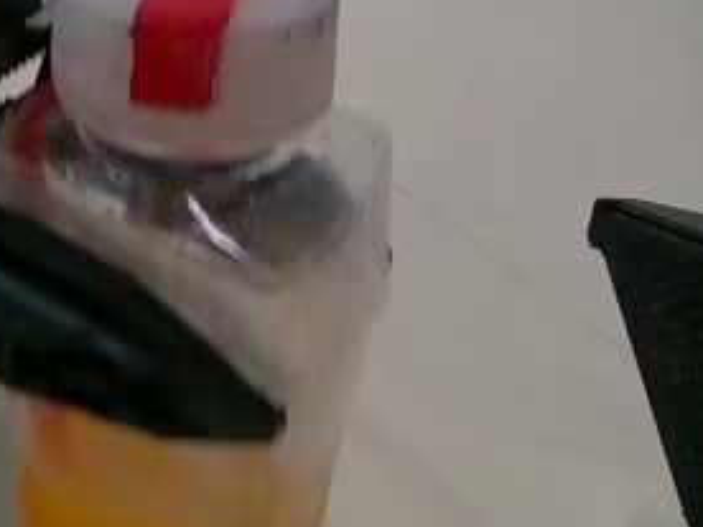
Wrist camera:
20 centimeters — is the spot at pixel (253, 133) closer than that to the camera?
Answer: yes
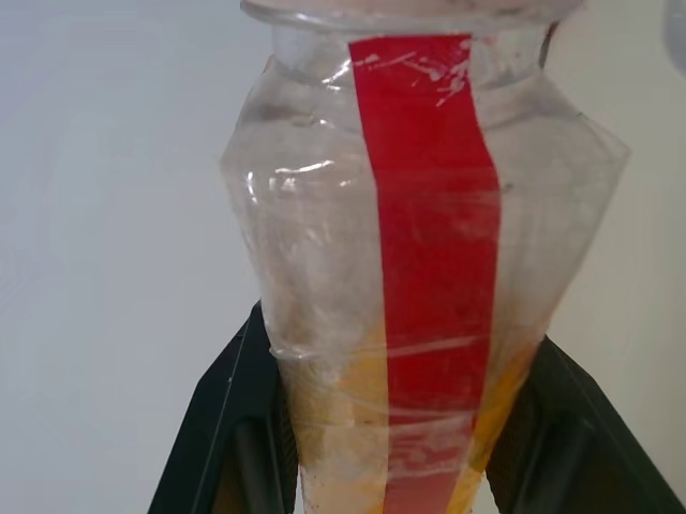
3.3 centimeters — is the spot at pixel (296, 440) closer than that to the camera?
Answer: no
